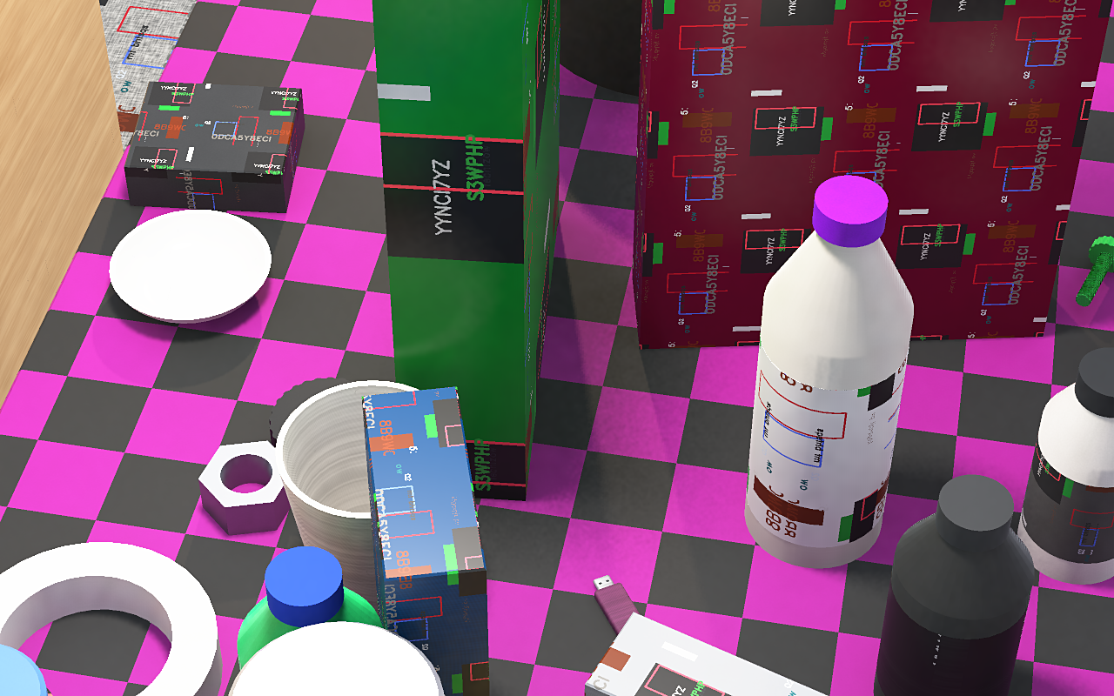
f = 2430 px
> What distance is the spot at x=41, y=526 from the camera at?
113.1 centimetres.
> When you look at this picture and think about how far things are from the camera, which would you say is nearer, the bottle at x=828, y=384 or the bolt at x=1098, y=269?
The bottle.
> I want the one farther from the camera, the spot at x=1055, y=288 or the box at x=428, y=533.
The spot at x=1055, y=288.
> distance camera the spot at x=234, y=506
111.4 centimetres.
> Where along the depth axis is the nut at x=236, y=473, counting from the camera?
114.3 centimetres.
> distance camera the spot at x=755, y=335
121.0 centimetres.
> Give me the direct distance from the box at x=428, y=533 to the bolt at x=1098, y=269.
47.8 centimetres.
